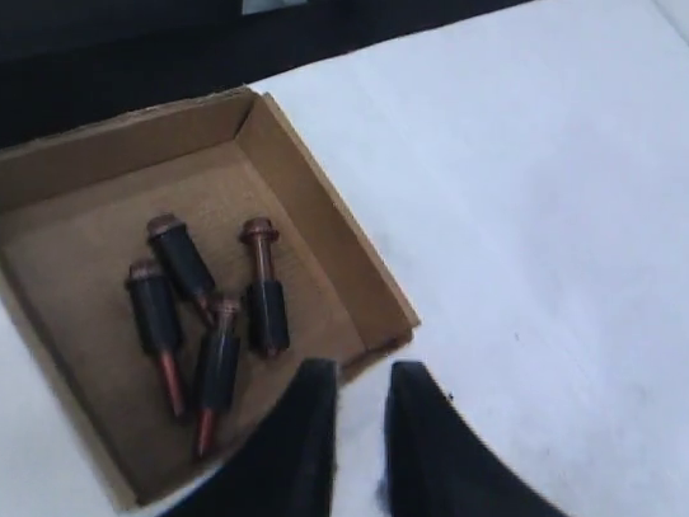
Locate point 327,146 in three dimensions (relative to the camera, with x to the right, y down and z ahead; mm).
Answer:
(-11, -69, 387)

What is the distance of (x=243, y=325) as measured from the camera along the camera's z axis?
317 mm

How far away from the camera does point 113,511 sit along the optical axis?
0.883ft

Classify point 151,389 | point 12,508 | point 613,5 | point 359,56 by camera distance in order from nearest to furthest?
point 12,508, point 151,389, point 359,56, point 613,5

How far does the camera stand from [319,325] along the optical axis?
0.335 metres

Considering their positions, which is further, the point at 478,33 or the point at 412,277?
the point at 478,33

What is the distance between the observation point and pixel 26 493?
0.260m

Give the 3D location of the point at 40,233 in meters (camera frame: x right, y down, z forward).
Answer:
(-0.142, -0.012, 0.299)

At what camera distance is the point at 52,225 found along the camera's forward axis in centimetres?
30.3

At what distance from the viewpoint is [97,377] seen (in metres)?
0.284

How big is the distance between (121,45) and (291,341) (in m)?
0.195

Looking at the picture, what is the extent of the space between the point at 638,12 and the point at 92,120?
51.8 cm

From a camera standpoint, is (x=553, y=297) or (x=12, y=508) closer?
(x=12, y=508)

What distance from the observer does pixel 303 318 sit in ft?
1.092

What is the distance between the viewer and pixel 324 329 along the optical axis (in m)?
0.335

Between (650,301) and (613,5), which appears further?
(613,5)

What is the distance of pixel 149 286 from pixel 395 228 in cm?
15.5

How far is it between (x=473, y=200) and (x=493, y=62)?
0.438ft

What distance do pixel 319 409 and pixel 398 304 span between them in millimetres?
218

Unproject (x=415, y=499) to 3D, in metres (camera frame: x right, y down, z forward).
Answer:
(0.009, 0.032, 0.085)

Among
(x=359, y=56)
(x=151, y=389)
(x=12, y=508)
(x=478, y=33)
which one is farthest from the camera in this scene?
(x=478, y=33)

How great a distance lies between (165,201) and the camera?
0.329 metres

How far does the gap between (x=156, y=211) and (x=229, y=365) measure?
0.092 meters
